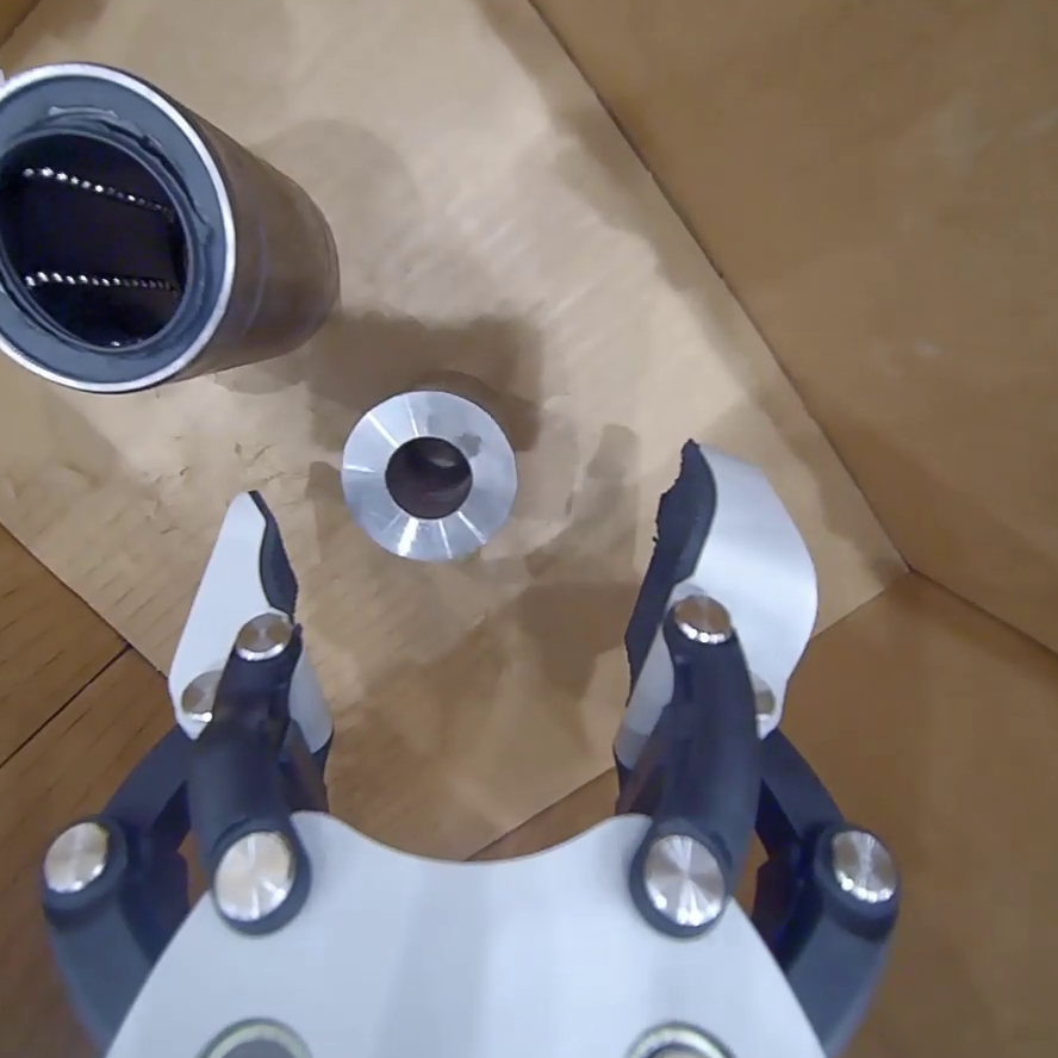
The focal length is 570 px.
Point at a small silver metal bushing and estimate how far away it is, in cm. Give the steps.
Pixel: (429, 470)
Endpoints: (342, 475), (516, 475)
Span in the image = 516 − 342 = 174 px
Real span ≈ 3.7 cm
Depth = focal length × real span ÷ span in the image = 570 × 3.7 ÷ 174 = 12.1 cm
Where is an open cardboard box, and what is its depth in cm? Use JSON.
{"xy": [517, 176], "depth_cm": 14.8}
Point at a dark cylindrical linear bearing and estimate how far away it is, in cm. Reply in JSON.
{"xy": [111, 236], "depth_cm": 11.2}
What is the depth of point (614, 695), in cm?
19.1
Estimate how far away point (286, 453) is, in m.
0.17
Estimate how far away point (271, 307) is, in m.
0.11
